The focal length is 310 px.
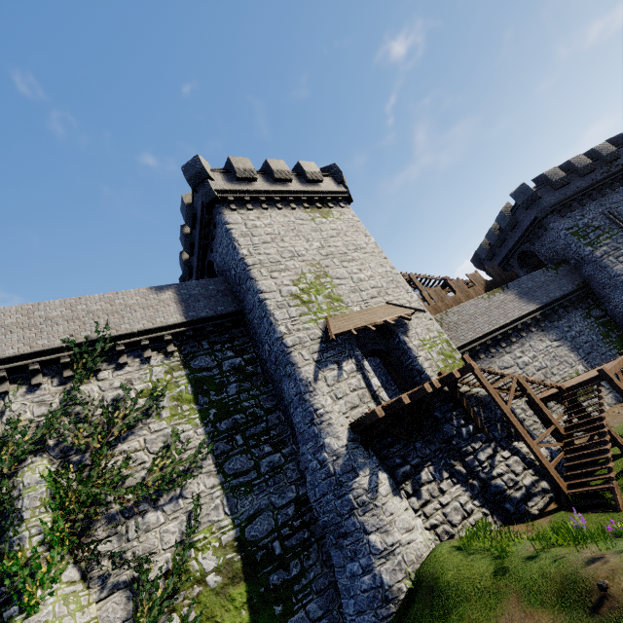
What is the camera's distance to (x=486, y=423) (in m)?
14.9

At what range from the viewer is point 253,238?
17.2 m

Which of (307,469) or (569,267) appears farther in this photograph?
(569,267)

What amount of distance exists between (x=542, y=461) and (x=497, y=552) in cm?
541

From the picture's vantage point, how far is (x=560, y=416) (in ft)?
47.5

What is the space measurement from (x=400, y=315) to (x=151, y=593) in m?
14.8

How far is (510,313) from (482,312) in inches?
84.2

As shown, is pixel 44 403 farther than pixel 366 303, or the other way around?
pixel 366 303

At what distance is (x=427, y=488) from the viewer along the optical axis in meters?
12.4

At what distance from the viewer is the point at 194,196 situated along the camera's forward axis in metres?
19.2

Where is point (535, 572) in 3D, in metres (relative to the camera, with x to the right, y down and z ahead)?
(5.31, 6.19, 7.38)

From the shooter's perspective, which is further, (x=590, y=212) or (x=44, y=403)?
(x=590, y=212)

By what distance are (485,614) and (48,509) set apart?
13.0m

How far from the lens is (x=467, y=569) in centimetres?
860

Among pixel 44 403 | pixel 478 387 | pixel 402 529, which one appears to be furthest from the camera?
pixel 478 387

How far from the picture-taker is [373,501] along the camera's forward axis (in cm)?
1077

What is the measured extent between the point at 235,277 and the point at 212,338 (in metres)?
3.57

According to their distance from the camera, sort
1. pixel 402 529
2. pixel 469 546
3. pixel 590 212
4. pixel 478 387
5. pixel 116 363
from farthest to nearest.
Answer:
pixel 590 212, pixel 478 387, pixel 116 363, pixel 402 529, pixel 469 546

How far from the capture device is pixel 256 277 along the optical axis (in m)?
15.6

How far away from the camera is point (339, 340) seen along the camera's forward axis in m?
15.1

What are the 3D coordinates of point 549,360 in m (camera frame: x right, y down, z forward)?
(16.13, 3.33, 21.11)

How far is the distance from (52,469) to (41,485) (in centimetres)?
72

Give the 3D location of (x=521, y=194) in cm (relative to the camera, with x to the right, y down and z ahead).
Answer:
(1743, -974, 2588)
